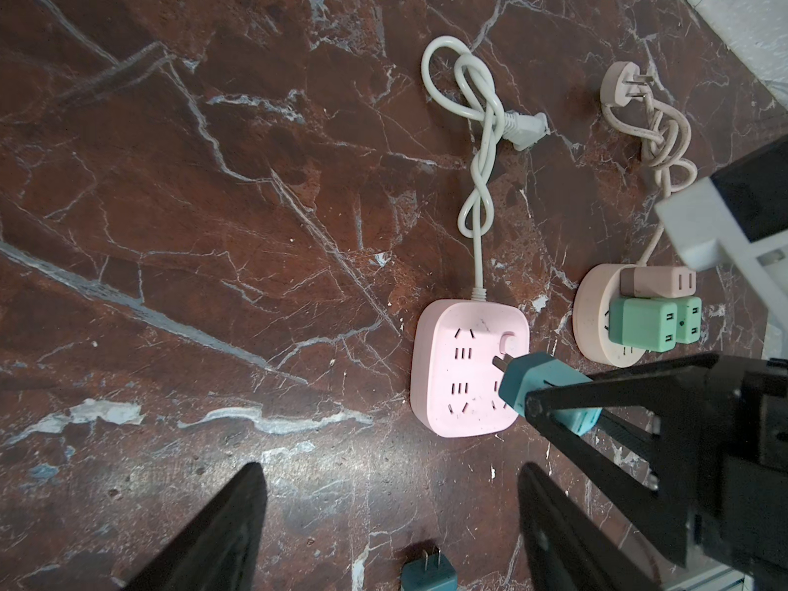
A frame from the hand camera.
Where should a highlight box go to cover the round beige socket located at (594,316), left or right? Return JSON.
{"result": "right"}
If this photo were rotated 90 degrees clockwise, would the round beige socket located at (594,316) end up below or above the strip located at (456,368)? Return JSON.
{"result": "below"}
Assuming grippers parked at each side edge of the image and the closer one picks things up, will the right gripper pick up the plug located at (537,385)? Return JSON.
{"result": "yes"}
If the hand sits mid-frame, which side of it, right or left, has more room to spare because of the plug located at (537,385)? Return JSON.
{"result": "left"}
